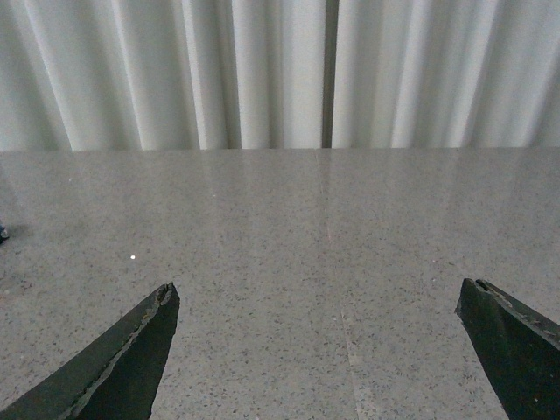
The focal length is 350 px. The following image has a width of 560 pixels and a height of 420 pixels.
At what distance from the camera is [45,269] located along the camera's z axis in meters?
0.368

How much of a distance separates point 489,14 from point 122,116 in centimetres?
70.6

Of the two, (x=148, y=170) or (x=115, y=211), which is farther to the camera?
(x=148, y=170)

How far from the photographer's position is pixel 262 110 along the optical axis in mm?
674

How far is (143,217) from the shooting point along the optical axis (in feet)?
1.516

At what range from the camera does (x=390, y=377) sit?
0.837 feet

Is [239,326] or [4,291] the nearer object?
[239,326]

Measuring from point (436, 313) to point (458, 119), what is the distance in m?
0.506

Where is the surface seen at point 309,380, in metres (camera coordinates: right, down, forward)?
(0.021, 0.122, 0.254)

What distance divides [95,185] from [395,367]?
50.7 cm

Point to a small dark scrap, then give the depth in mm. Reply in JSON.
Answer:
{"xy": [2, 234], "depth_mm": 416}

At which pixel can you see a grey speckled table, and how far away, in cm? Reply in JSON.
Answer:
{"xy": [262, 227], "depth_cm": 43.9}

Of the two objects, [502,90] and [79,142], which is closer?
[502,90]

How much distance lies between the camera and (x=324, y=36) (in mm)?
597

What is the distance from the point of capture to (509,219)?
0.449 meters

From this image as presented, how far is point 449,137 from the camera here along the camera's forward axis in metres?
0.705

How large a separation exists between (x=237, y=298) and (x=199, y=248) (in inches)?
3.76

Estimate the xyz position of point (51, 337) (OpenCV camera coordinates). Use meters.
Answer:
(-0.193, 0.104, 0.290)

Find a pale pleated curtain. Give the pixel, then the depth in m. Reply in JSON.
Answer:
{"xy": [219, 70], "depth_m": 0.653}

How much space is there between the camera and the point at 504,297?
8.8 centimetres
